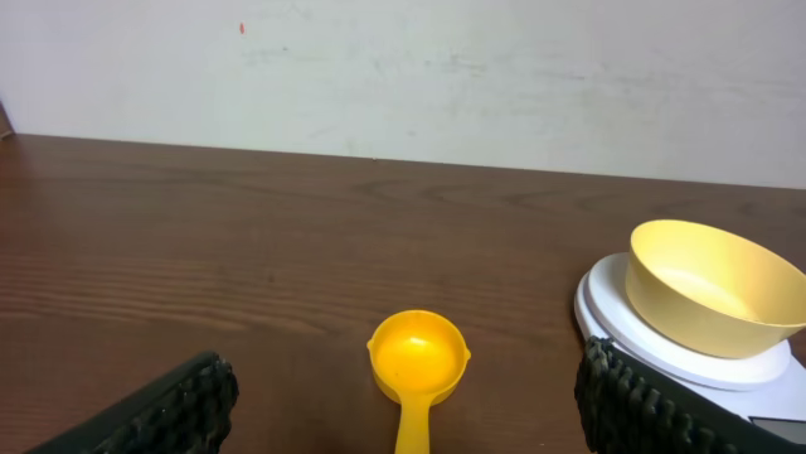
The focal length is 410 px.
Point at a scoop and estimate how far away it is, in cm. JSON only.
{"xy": [420, 356], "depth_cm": 28.9}
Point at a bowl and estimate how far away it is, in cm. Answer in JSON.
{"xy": [712, 294], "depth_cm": 32.4}
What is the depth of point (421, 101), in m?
0.57
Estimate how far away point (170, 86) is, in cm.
55.2
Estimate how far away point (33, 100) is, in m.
0.56
